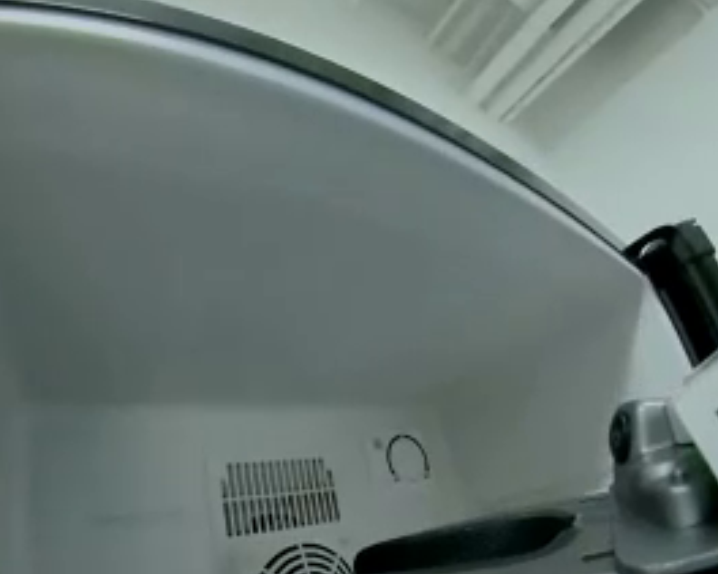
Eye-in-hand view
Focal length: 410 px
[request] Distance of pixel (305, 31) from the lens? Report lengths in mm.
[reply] Looks like 1559 mm.
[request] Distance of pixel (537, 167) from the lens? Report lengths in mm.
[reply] Looks like 2038 mm.
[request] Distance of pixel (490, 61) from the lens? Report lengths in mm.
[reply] Looks like 1914 mm.
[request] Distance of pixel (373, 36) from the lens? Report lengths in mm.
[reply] Looks like 1858 mm.
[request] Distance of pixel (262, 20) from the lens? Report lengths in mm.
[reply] Looks like 1451 mm.
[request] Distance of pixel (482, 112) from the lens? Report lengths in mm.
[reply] Looks like 2015 mm.
